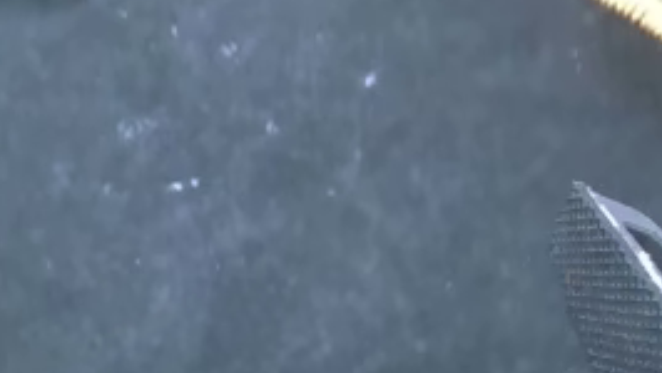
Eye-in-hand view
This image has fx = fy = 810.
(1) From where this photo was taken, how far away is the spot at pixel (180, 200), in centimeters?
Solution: around 26.1cm
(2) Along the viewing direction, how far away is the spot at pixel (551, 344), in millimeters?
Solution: around 233mm
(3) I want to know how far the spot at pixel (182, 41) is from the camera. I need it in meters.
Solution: around 0.296m
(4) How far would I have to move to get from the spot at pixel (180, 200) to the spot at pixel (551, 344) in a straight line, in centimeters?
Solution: around 12.0cm
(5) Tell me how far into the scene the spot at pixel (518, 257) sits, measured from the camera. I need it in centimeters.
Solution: around 24.7cm
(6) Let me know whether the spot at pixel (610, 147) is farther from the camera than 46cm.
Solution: no
